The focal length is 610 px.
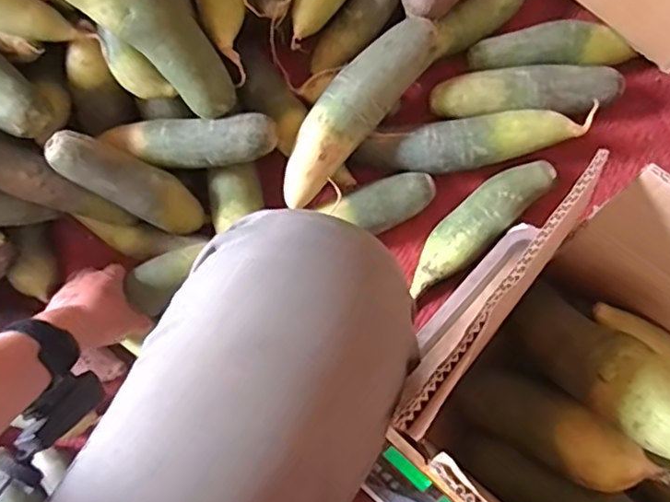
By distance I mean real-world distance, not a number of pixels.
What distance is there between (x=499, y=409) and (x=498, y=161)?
309 millimetres

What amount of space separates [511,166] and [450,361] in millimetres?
425

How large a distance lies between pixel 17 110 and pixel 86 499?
424 mm

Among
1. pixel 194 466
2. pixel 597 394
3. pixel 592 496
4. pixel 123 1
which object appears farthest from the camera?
pixel 123 1

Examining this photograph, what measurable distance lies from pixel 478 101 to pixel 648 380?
1.319ft

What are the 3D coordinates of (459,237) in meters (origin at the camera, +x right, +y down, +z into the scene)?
(0.141, -0.016, 0.681)

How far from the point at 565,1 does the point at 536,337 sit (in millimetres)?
498

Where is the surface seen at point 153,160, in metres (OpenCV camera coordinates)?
(-0.192, -0.096, 0.648)

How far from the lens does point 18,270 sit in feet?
2.259

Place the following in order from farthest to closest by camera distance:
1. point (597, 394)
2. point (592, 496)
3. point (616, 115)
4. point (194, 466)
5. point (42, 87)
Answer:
point (616, 115)
point (42, 87)
point (592, 496)
point (597, 394)
point (194, 466)

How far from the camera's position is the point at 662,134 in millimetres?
736

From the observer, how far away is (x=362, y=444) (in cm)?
31.8

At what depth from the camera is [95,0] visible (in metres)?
0.556

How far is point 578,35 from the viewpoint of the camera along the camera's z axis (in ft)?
2.292

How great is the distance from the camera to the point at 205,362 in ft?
0.919

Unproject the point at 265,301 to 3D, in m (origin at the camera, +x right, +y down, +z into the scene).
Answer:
(-0.031, 0.022, 0.274)

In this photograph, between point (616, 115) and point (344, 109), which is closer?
point (344, 109)

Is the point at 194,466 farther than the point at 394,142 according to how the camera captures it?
No

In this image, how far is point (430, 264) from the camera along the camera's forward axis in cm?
69.1

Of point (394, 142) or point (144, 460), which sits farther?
point (394, 142)

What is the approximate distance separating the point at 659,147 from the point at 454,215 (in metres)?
0.275

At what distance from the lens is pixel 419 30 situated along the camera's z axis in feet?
2.151

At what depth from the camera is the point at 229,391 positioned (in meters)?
0.280
